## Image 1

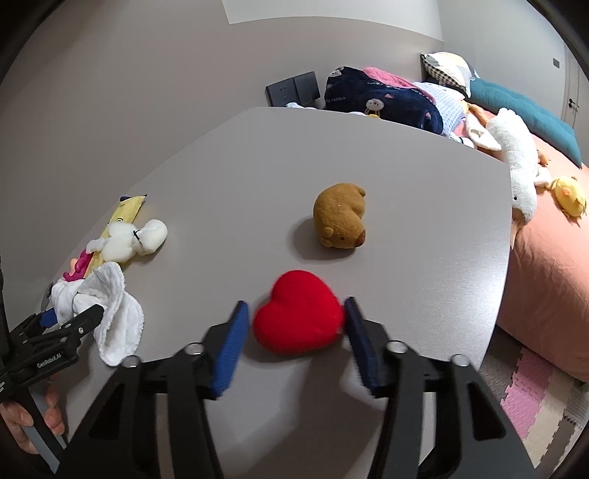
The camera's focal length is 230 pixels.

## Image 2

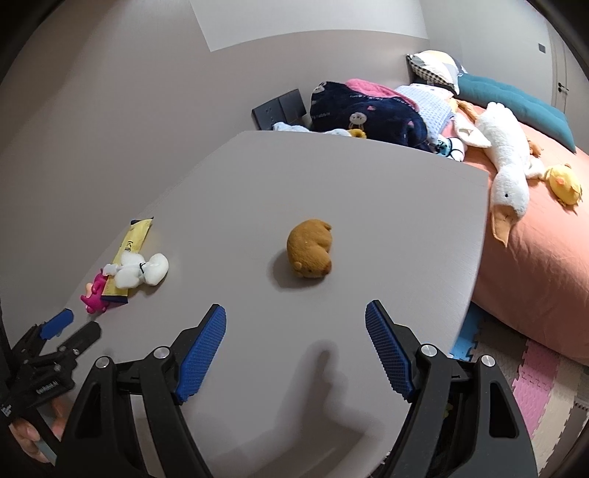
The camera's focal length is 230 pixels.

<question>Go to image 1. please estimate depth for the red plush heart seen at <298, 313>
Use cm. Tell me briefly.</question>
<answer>Depth: 10.8 cm.</answer>
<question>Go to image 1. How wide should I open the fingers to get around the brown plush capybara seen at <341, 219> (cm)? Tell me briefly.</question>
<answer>Looks like 3.4 cm.</answer>
